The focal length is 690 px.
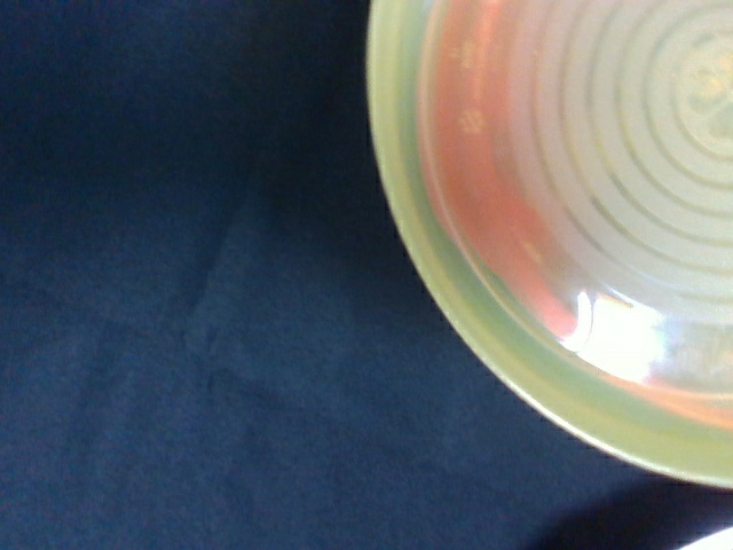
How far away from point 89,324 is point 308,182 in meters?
0.10

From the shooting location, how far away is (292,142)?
0.28 metres

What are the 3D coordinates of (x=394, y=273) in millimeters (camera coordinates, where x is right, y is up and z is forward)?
(11, 1, 274)

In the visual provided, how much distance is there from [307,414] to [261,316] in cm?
4.3

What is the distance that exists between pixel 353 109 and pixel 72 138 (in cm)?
11.2

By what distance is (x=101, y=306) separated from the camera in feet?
0.91

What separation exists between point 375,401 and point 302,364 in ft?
0.10

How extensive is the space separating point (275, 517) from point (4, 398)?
11.7cm

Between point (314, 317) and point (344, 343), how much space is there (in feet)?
0.05

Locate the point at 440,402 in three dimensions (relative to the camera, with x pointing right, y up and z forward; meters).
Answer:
(0.028, -0.050, 0.273)

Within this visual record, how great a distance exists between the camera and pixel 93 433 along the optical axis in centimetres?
27.7

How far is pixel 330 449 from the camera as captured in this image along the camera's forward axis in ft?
0.90

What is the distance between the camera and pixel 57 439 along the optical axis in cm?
27.8

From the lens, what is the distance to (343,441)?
0.900 feet

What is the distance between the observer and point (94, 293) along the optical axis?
278 mm

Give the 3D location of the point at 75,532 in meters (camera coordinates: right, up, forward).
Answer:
(-0.115, -0.101, 0.277)

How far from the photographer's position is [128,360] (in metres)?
0.28

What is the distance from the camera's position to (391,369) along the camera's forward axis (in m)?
0.27
